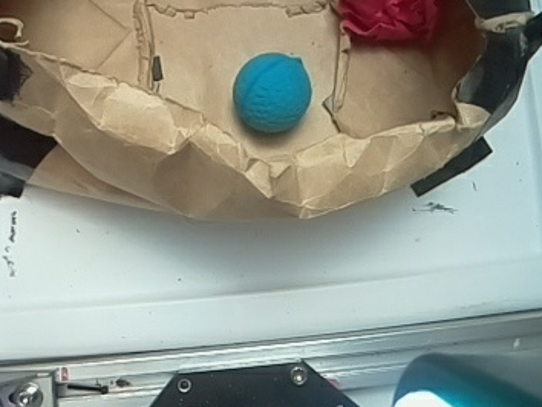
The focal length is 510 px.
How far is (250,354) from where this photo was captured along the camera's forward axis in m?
0.32

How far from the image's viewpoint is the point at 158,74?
304 millimetres

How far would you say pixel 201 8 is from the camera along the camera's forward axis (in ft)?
1.03

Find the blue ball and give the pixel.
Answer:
(271, 95)

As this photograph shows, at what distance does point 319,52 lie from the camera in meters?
0.32

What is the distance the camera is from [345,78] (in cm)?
32.7

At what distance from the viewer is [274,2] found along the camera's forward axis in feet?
1.06

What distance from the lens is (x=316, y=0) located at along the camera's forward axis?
0.33m

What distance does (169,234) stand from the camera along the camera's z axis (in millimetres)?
311

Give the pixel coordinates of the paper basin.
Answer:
[181, 162]
